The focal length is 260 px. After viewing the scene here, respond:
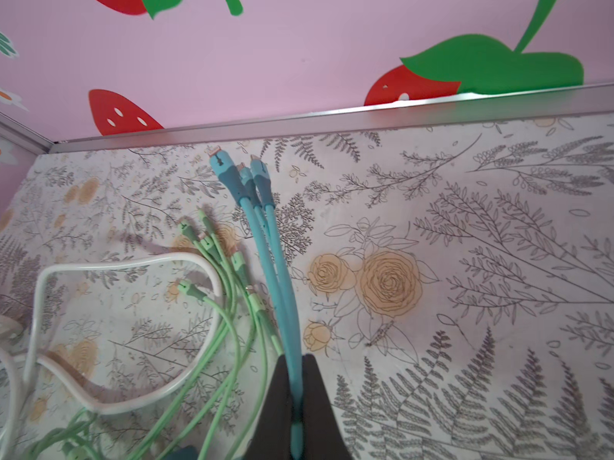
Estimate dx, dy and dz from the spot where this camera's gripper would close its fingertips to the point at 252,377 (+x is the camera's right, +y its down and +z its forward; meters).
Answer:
(-0.035, 0.046, 0.082)

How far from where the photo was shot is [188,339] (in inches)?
8.16

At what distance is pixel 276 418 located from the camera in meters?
0.067

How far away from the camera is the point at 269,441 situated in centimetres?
6.1

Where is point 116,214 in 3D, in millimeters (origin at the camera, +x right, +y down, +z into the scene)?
(-232, -18, 304)

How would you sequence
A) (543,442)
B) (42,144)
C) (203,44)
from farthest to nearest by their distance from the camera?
(42,144) > (203,44) > (543,442)

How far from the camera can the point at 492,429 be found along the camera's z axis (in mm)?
130

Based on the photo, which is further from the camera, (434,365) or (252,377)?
(252,377)

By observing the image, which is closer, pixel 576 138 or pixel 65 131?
pixel 576 138

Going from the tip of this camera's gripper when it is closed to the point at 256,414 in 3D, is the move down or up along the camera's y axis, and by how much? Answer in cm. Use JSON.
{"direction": "down", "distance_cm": 6.3}

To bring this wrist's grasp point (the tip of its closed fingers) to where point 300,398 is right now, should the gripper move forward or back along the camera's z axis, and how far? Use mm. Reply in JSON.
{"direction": "back", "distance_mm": 20}

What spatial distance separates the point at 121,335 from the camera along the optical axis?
0.234m

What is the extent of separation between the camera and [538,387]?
13.0 centimetres

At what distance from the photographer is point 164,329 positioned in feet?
0.719

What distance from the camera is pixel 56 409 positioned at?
0.756 ft

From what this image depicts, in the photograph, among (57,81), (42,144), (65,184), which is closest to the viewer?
(57,81)

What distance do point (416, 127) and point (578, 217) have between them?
11.0 centimetres

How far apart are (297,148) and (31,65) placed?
0.371 meters

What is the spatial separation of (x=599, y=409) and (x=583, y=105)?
16.4 centimetres

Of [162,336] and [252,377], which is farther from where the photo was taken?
[162,336]

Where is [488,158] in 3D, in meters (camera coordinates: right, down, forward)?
(0.121, -0.044, 0.176)

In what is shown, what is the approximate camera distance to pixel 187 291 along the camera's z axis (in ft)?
0.722

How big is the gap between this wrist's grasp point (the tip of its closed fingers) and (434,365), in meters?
0.091

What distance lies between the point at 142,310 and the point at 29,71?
0.348 metres

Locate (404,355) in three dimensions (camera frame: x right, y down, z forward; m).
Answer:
(0.056, 0.068, 0.153)

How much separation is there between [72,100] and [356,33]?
41.5 cm

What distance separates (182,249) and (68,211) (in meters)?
0.240
